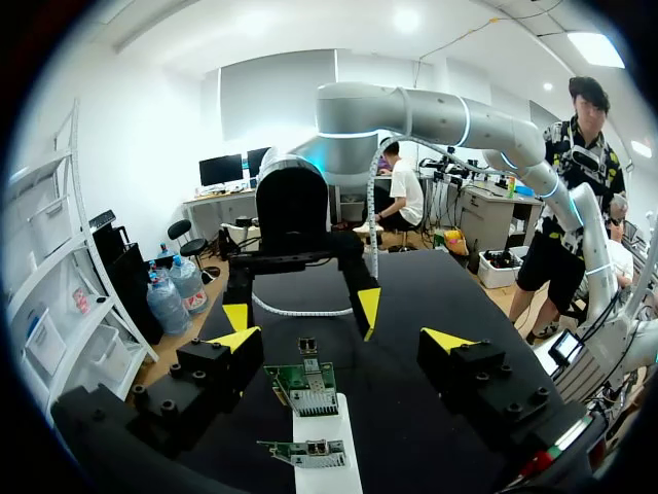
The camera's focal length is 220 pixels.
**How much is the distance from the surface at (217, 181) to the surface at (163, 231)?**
about 0.99 m

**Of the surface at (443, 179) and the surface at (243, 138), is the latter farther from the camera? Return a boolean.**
true

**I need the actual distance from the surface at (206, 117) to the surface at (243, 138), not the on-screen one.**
about 0.72 m

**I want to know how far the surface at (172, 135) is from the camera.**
about 1.66 m

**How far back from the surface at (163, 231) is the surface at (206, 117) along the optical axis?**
about 0.46 m

